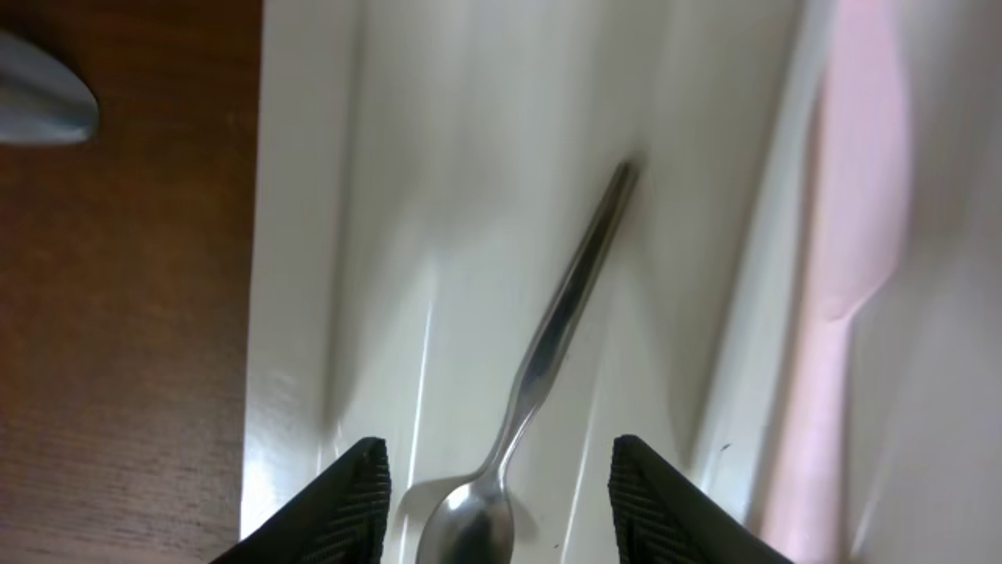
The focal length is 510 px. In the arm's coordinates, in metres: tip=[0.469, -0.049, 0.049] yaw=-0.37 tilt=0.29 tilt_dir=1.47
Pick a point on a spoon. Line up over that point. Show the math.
Spoon: pixel (467, 535)
Going straight down, the gripper lands at: (512, 375)
Error right in the picture ≈ -0.013 m
Error up in the picture ≈ -0.051 m
Picture right, in the arm's axes = (cos(yaw), sin(yaw)) = (cos(-0.37), sin(-0.37)) = (0.932, -0.362)
Picture up, in the arm's axes = (-sin(yaw), cos(yaw)) = (0.362, 0.932)
Move = error right × picture right + error up × picture up = -0.013 × (0.932, -0.362) + (-0.051) × (0.362, 0.932) = (-0.031, -0.043) m
Target = tip + move = (0.469, -0.049) + (-0.031, -0.043) = (0.438, -0.092) m
Length of the move = √((-0.031)² + (-0.043)²) = 0.053 m
Lined up before moving (within 0.02 m)? 0.053 ≥ 0.02, so no
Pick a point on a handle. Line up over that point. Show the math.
Handle: pixel (555, 334)
Going straight down, the gripper lands at: (512, 375)
Error right in the picture ≈ 0.011 m
Error up in the picture ≈ 0.012 m
Picture right, in the arm's axes = (cos(yaw), sin(yaw)) = (cos(-0.37), sin(-0.37)) = (0.932, -0.362)
Picture up, in the arm's axes = (-sin(yaw), cos(yaw)) = (0.362, 0.932)
Move = error right × picture right + error up × picture up = 0.011 × (0.932, -0.362) + 0.012 × (0.362, 0.932) = (0.015, 0.007) m
Target = tip + move = (0.469, -0.049) + (0.015, 0.007) = (0.484, -0.042) m
Length of the move = √(0.015² + 0.007²) = 0.017 m
Lined up before moving (within 0.02 m)? 0.017 < 0.02, so yes
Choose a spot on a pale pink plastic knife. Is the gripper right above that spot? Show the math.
Pale pink plastic knife: pixel (857, 198)
Going straight down, the gripper lands at: (512, 375)
Error right in the picture ≈ 0.085 m
Error up in the picture ≈ 0.049 m
Picture right, in the arm's axes = (cos(yaw), sin(yaw)) = (cos(-0.37), sin(-0.37)) = (0.932, -0.362)
Picture up, in the arm's axes = (-sin(yaw), cos(yaw)) = (0.362, 0.932)
Move = error right × picture right + error up × picture up = 0.085 × (0.932, -0.362) + 0.049 × (0.362, 0.932) = (0.097, 0.015) m
Target = tip + move = (0.469, -0.049) + (0.097, 0.015) = (0.566, -0.034) m
Length of the move = √(0.097² + 0.015²) = 0.098 m
Lined up (within 0.02 m)? 0.098 ≥ 0.02, so no
